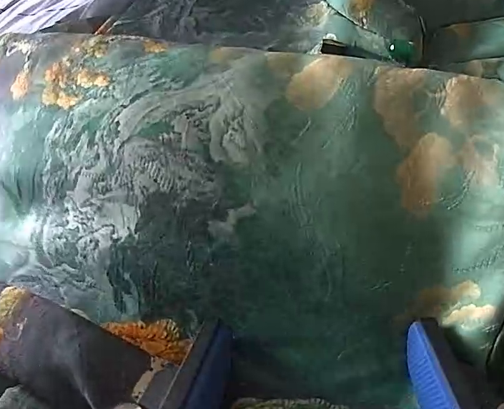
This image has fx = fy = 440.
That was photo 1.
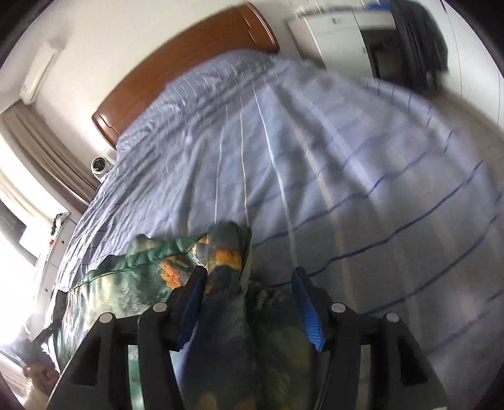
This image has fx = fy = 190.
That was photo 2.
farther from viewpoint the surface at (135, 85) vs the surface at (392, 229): surface at (135, 85)
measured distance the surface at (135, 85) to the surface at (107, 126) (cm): 52.6
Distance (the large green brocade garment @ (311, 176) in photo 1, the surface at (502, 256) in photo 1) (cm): 5.6
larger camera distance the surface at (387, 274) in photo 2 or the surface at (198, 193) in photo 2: surface at (198, 193) in photo 2
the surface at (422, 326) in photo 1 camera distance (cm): 9.7
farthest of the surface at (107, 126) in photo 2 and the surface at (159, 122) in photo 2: surface at (107, 126) in photo 2
